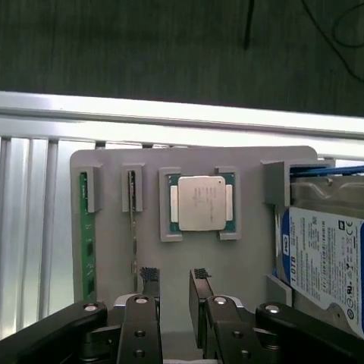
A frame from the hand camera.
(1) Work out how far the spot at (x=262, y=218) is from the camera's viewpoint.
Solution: The spot at (x=262, y=218) appears at a camera distance of 25.5 cm.
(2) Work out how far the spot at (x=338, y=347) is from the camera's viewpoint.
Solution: The spot at (x=338, y=347) appears at a camera distance of 8.2 cm.
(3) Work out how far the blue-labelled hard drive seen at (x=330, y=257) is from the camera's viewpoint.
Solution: The blue-labelled hard drive seen at (x=330, y=257) appears at a camera distance of 17.6 cm.
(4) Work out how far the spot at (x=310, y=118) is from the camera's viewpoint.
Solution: The spot at (x=310, y=118) appears at a camera distance of 26.8 cm.
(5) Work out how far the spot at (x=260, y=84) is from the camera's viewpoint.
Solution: The spot at (x=260, y=84) appears at a camera distance of 114.5 cm.
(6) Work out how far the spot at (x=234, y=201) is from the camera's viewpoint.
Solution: The spot at (x=234, y=201) appears at a camera distance of 24.1 cm.
